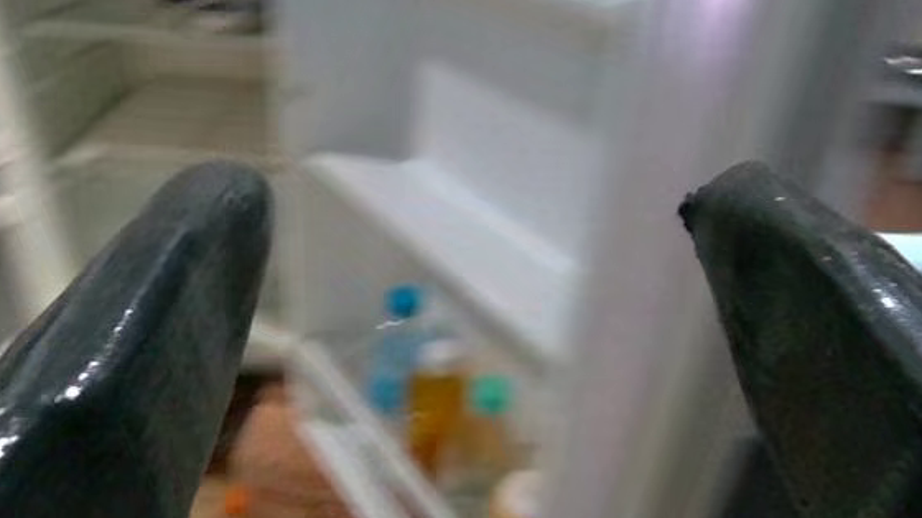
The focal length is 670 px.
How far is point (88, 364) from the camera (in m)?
0.059
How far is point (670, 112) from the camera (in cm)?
28.4
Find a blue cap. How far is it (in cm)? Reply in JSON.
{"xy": [400, 298], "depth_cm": 58.8}
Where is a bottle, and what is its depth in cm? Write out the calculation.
Location: (438, 383)
Edges: (432, 477), (439, 339)
Apparent span = √((439 - 432)² + (477 - 339)²) = 138 px
Actual span ≈ 11.1 cm
Distance from the camera = focal length × actual span / apparent span = 670 × 11.1 / 138 = 53.9 cm
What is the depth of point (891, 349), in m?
0.061
